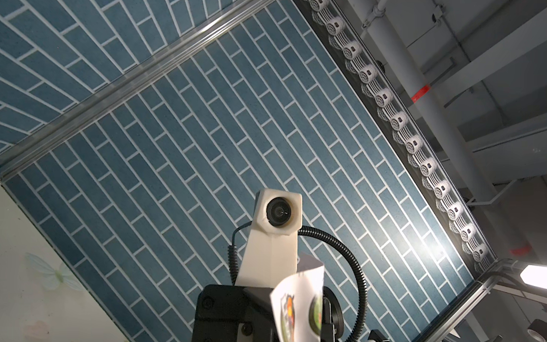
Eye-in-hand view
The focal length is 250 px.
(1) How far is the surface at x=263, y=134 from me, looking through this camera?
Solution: 668 mm
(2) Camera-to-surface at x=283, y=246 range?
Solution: 170 mm
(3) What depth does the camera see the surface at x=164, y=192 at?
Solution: 636 mm
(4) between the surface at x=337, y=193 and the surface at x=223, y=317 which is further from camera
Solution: The surface at x=337, y=193
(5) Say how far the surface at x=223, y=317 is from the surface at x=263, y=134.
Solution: 544 mm
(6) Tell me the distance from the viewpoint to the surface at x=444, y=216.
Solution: 676 mm
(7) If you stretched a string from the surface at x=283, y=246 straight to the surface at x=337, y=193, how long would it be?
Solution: 515 mm
